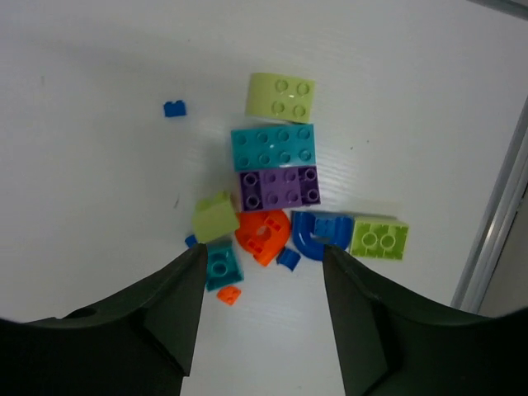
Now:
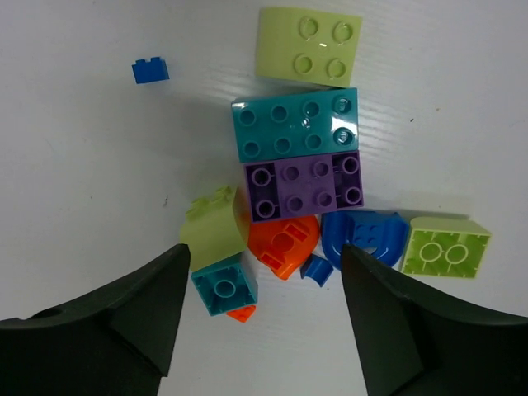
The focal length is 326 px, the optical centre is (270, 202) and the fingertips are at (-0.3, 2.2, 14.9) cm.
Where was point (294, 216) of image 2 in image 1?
[273, 208]
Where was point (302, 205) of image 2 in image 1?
[278, 200]
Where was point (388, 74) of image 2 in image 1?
[334, 117]
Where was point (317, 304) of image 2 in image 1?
[289, 288]
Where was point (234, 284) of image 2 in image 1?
[226, 265]
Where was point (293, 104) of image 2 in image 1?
[272, 132]
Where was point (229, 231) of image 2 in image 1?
[227, 217]
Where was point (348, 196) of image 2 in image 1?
[309, 195]
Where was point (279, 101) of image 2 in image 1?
[262, 130]
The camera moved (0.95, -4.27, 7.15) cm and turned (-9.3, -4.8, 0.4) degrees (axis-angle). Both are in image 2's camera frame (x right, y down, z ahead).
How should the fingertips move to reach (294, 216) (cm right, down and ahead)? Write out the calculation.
Match in image 1: (273, 208)
Lens distortion: small
Corrected for the turn = (273, 208) rotated by (9.3, 4.8, -0.4) degrees = (300, 155)
Parallax in y = 155 − 216 = -61 px
Pixels from centre = 155 − 202 = -47 px
Depth = (focal length × move down − pixels from centre × move ahead) / parallax = (326 × (-4.27) − (-47) × 7.15) / (-61) = (-1392.02 − (-336.05)) / (-61) = -1055.97 / (-61) = 17.3 cm
Right of the camera = (x − centre x) × depth / focal length = (294 − 270) × 17.3 / 326 = 1.3 cm
Down from the camera = (y − centre y) × depth / focal length = (216 − 202) × 17.3 / 326 = 0.7 cm
Offset = (right, down, depth) − fingertips = (1.3, 0.7, 17.3) − (-0.3, 2.2, 14.9) = (1.6, -1.5, 2.4) cm
Would the fingertips close on that exact spot? no
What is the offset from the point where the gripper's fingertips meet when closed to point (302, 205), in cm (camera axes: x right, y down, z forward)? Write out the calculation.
Match in image 1: (278, 200)
Lens distortion: small
Corrected for the turn = (278, 200) rotated by (9.3, 4.8, -0.4) degrees = (306, 146)
Parallax in y = 146 − 205 = -59 px
Pixels from centre = 146 − 202 = -56 px
Depth = (focal length × move down − pixels from centre × move ahead) / parallax = (326 × (-4.27) − (-56) × 7.15) / (-59) = (-1392.02 − (-400.4)) / (-59) = -991.62 / (-59) = 16.8 cm
Right of the camera = (x − centre x) × depth / focal length = (302 − 270) × 16.8 / 326 = 1.6 cm
Down from the camera = (y − centre y) × depth / focal length = (205 − 202) × 16.8 / 326 = 0.2 cm
Offset = (right, down, depth) − fingertips = (1.6, 0.2, 16.8) − (-0.3, 2.2, 14.9) = (1.9, -2.0, 1.9) cm
Would the fingertips close on that exact spot? no
